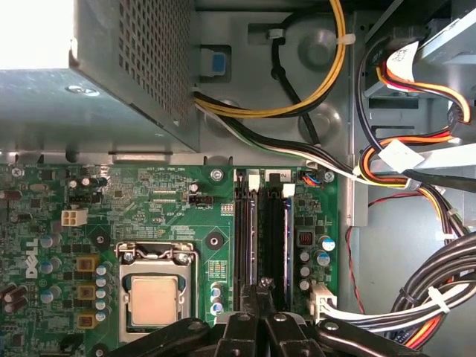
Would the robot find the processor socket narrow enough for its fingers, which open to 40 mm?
yes
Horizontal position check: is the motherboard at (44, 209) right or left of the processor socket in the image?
left
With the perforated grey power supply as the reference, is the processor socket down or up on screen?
down
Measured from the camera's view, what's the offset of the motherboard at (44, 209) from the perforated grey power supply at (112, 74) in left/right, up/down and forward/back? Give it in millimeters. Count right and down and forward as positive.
[-99, 43, 127]
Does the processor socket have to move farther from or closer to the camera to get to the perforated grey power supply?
closer
